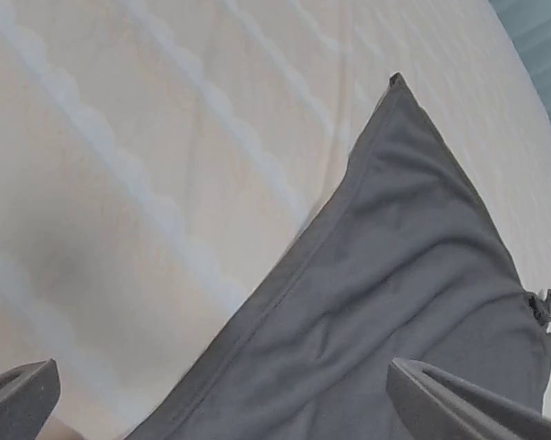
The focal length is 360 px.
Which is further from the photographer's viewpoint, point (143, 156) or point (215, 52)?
point (215, 52)

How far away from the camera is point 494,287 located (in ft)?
1.370

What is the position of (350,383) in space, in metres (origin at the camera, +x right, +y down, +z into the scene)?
(0.052, 0.109, 0.231)

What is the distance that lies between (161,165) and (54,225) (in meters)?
0.063

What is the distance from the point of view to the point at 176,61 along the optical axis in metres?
0.196

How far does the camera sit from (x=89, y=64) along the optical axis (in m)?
0.160

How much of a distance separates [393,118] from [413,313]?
0.175m

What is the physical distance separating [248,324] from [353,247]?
99 mm

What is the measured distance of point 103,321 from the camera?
0.148 metres

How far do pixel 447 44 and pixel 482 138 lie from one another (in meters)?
0.161

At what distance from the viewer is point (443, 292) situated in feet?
1.086

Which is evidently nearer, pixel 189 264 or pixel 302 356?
pixel 189 264

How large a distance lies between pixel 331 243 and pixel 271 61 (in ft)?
0.449

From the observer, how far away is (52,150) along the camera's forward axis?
0.143m

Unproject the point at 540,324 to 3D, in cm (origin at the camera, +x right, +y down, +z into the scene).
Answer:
(45.2, 17.9, 53.7)

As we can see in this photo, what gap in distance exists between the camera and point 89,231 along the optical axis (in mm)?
150

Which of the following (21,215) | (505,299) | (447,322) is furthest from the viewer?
(505,299)

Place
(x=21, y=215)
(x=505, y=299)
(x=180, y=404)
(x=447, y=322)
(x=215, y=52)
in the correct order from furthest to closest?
(x=505, y=299)
(x=447, y=322)
(x=215, y=52)
(x=180, y=404)
(x=21, y=215)

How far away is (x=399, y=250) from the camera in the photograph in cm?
28.9

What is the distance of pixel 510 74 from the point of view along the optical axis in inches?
32.36

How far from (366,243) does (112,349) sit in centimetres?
18.6

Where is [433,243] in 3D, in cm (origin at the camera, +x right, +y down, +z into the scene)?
(14.8, 2.3, 32.8)
